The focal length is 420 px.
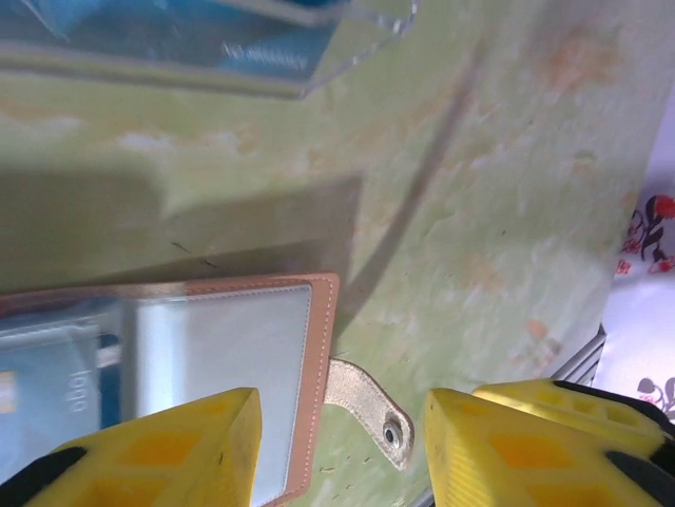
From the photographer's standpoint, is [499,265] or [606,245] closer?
[499,265]

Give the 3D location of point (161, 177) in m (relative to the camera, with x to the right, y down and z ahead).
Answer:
(-0.051, -0.022, 0.119)

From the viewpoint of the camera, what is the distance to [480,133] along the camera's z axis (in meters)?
0.225

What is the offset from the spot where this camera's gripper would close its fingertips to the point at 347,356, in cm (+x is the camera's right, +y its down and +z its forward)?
(0.4, 2.0, 10.6)

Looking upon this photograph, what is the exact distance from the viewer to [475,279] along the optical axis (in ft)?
0.886

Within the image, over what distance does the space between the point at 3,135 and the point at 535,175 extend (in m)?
0.291

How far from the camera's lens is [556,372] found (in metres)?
0.478

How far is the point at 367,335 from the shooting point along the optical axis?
20.7 centimetres

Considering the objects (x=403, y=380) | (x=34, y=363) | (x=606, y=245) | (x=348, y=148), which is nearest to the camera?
(x=34, y=363)

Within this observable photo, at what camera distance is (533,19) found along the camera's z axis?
22.9cm

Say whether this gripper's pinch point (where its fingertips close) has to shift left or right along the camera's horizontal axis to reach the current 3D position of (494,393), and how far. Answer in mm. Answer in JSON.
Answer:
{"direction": "right", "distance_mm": 59}

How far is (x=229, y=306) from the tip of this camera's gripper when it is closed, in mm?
52

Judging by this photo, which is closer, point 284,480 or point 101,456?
point 101,456

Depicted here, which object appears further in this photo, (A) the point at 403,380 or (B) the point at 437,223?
(A) the point at 403,380

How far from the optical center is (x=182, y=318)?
0.122m

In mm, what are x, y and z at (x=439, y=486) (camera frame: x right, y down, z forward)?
(21, 48, 84)

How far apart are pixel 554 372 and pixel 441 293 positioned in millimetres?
314

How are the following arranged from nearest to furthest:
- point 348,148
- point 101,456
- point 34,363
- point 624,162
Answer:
point 101,456 < point 34,363 < point 348,148 < point 624,162

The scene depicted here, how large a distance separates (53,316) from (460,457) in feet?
0.318

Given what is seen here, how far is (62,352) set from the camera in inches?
3.95

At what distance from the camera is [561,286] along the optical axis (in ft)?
1.309

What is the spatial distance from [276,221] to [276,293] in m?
0.027

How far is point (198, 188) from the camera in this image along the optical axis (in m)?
0.127

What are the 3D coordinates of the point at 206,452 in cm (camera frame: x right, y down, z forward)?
(-2.0, 3.1, 6.4)

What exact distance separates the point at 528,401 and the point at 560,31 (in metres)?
0.227

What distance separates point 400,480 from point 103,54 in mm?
289

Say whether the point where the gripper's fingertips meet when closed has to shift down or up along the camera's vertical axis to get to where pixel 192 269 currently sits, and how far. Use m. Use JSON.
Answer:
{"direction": "up", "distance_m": 0.024}
